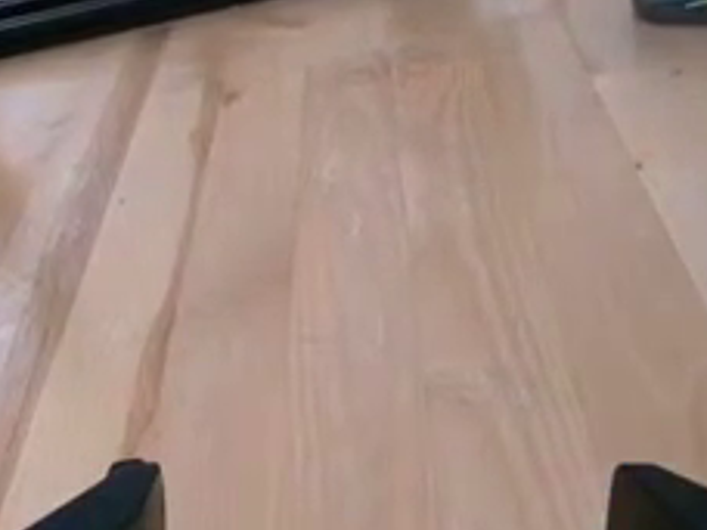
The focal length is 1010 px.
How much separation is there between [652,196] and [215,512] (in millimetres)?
209

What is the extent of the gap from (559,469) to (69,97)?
0.431 m

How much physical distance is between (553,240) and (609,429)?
104 millimetres

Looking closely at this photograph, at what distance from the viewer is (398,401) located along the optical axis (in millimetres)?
325

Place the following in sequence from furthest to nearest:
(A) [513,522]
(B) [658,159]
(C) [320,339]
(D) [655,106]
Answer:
(D) [655,106] > (B) [658,159] > (C) [320,339] > (A) [513,522]

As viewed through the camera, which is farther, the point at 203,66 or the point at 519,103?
the point at 203,66

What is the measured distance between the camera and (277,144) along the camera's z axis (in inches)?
19.69

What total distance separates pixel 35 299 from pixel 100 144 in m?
0.145

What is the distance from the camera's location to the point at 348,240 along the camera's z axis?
0.412 metres

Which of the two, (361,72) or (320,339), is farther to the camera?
(361,72)

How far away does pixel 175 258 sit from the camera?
42.7 centimetres

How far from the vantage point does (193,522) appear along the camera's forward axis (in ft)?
0.971

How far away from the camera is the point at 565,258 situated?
372 millimetres

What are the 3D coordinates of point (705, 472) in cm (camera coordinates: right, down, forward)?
(9.5, 5.7, 27.7)

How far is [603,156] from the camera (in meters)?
0.427

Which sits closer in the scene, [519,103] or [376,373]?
[376,373]

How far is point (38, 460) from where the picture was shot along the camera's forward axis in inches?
13.16

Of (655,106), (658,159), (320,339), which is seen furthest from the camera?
(655,106)

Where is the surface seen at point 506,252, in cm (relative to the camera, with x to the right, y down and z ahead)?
(5.7, -0.4, 38.4)

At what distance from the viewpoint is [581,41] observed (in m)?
0.528

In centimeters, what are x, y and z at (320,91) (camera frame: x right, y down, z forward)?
(-1.8, -9.1, 54.0)

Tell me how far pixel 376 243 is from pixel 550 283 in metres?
0.076

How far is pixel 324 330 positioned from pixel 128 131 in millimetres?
236
